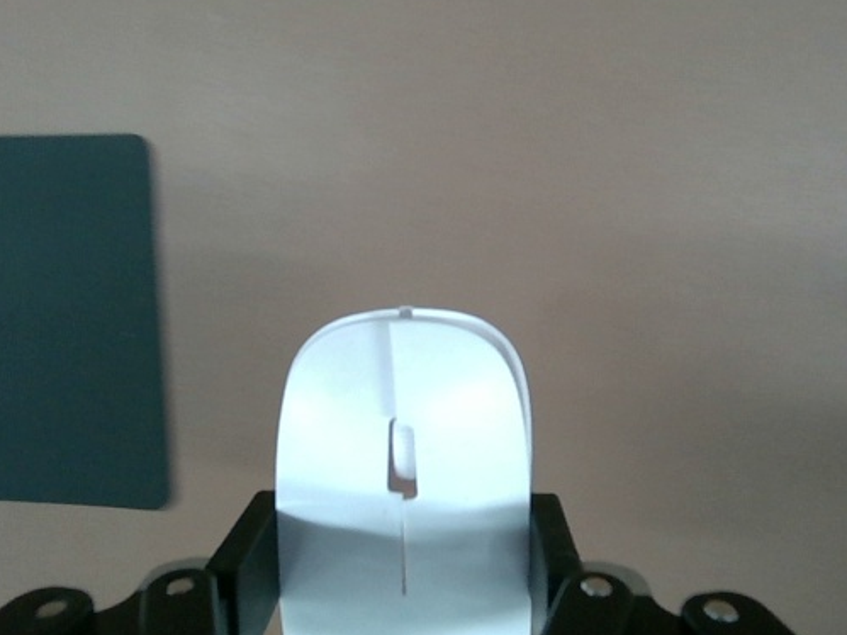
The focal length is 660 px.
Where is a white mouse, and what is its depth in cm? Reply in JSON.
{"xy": [404, 421], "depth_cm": 13.9}
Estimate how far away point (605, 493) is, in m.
0.342
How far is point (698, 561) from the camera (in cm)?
34.3
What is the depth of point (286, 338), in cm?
34.7
